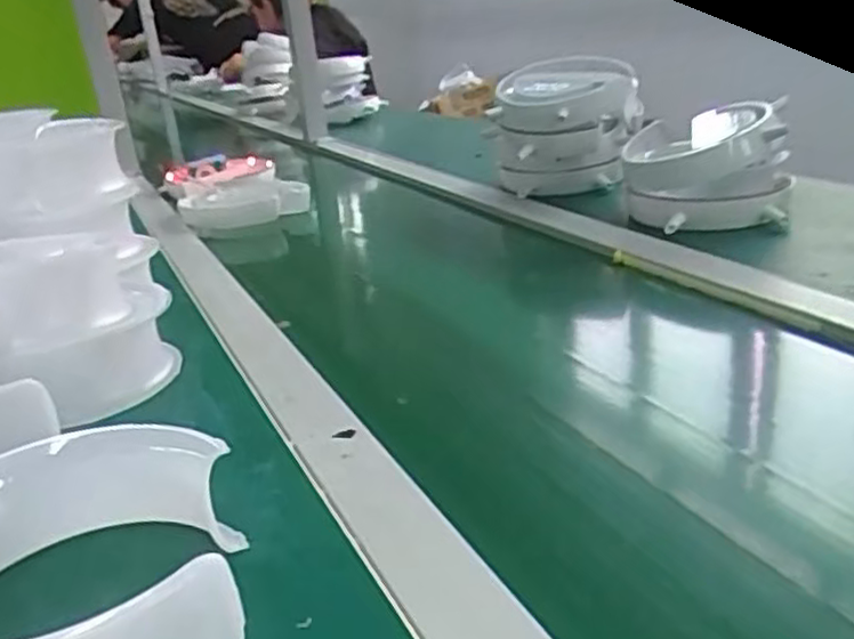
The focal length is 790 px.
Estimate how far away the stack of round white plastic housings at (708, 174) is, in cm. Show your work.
Opposite edges: (623, 178), (795, 178)
Physical size ≈ 16.6 cm
Size in pixels = 795 − 623 = 172 px
Depth = focal length × physical size / size in pixels = 790 × 16.6 / 172 = 76.2 cm
